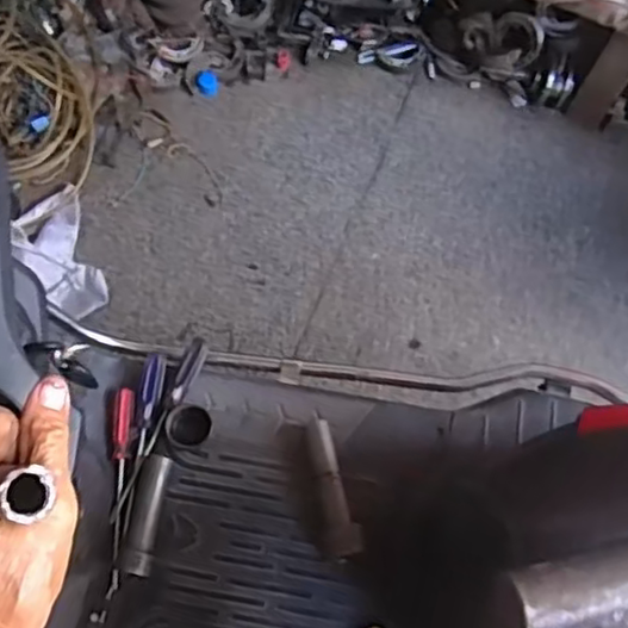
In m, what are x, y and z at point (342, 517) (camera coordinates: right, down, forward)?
(0.029, 0.219, 0.845)

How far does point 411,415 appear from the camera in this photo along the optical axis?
0.93 metres

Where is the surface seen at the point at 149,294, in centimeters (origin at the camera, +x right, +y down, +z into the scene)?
(-28.7, -3.3, 133.4)

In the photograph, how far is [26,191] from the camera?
1347mm

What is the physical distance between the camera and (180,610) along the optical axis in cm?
85.2

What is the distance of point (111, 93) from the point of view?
1391 millimetres

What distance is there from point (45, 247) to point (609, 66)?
1009 mm

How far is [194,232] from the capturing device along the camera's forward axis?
1.38 metres

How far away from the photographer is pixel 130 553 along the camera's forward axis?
0.84 m

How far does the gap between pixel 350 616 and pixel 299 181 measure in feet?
2.62

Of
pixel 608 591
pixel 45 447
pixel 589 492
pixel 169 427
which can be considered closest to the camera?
pixel 45 447

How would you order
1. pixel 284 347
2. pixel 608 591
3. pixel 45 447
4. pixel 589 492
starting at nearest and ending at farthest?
1. pixel 45 447
2. pixel 608 591
3. pixel 589 492
4. pixel 284 347

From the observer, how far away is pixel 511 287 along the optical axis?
1.39 m

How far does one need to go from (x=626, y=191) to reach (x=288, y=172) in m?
0.59

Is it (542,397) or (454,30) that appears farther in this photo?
(454,30)

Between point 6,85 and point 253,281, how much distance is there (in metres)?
0.57

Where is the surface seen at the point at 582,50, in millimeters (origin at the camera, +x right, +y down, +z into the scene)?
(454, -449, 1357)

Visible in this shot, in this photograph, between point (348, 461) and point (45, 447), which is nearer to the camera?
point (45, 447)

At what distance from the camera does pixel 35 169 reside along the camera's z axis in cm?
135.0

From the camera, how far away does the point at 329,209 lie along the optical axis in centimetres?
139.7

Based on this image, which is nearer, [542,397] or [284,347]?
[542,397]

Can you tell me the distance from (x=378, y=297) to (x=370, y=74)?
1.430 ft

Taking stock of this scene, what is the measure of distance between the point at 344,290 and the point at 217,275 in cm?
22.4
